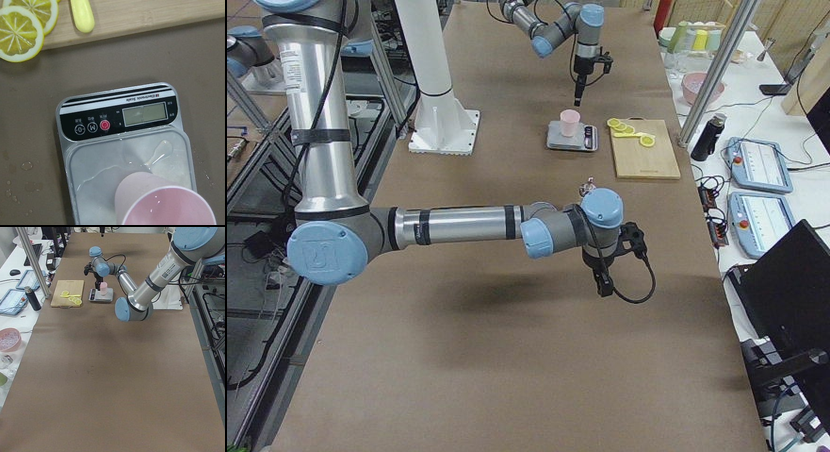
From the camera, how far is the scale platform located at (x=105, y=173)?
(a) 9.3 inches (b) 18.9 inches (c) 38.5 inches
a
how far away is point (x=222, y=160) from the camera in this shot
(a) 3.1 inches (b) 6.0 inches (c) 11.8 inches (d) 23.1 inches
c
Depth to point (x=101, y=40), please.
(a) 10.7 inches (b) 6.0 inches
a
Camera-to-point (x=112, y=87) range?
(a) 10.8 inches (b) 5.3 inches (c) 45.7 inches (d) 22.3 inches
a
